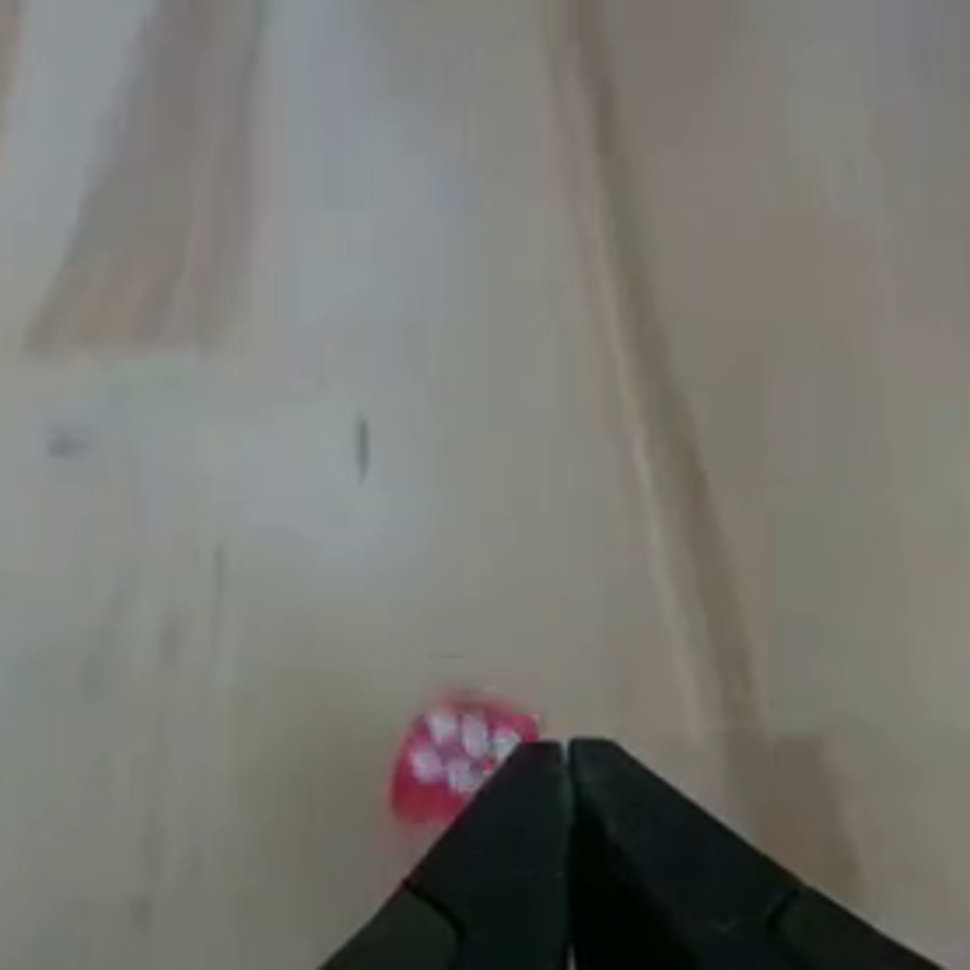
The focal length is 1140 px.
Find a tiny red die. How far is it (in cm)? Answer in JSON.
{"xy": [463, 737], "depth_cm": 12.8}
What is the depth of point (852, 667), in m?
0.135
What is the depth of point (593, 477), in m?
0.150
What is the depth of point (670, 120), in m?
0.185
